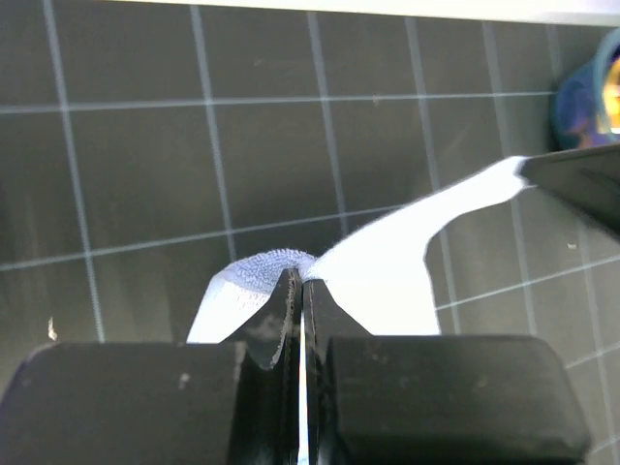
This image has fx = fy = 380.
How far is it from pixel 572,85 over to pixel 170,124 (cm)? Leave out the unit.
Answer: 44.0
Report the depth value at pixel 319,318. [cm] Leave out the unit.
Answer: 9.4
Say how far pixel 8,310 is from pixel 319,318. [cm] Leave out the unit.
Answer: 26.8
